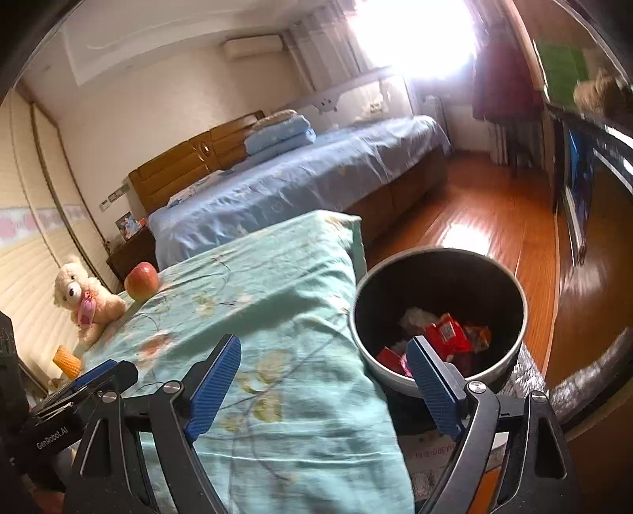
Prompt: Let me know the depth of the point at (415, 79).
Response: Estimated at 129.7 centimeters.

Prompt: Let me know the depth of the point at (343, 480).
Response: Estimated at 11.7 centimeters.

Prompt: Let me know the depth of the point at (448, 230).
Response: Estimated at 111.8 centimeters.

Prompt: Let me know the depth of the point at (302, 394).
Response: Estimated at 17.9 centimeters.

Prompt: Let me know the depth of the point at (327, 430).
Response: Estimated at 14.8 centimeters.

